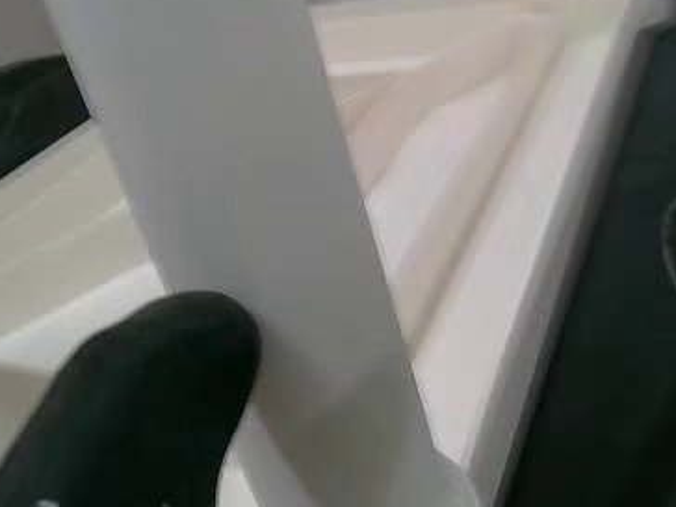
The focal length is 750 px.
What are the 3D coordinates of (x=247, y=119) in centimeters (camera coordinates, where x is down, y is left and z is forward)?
(-1.6, 1.1, 9.1)

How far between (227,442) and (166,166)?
34 millimetres

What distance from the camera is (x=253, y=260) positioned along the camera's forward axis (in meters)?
0.097

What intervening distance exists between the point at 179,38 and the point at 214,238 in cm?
2.5

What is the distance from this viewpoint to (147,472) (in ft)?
0.235

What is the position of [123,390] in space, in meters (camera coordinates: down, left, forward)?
(0.013, 0.020, 0.073)

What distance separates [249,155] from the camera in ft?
0.304

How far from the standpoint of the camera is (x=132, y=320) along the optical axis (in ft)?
0.274

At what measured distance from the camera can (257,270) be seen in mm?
97

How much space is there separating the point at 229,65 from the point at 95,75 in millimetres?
16

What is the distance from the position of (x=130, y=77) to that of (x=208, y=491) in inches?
1.86

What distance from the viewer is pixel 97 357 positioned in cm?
7.7

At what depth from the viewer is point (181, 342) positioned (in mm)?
82

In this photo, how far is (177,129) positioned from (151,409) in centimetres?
3.4

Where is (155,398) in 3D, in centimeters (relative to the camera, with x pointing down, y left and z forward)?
(1.4, 1.8, 7.5)

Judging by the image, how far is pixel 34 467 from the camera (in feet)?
0.215

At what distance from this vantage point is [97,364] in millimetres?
75
